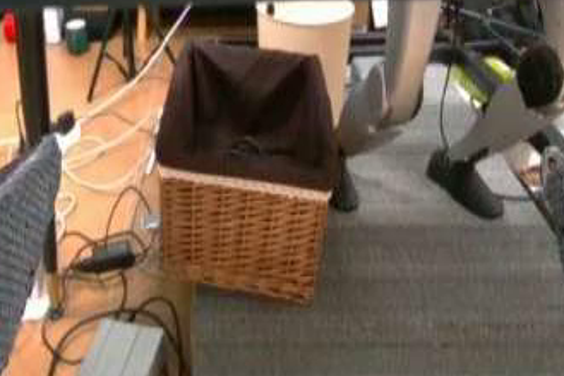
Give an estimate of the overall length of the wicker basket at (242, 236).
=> 11.2 inches.
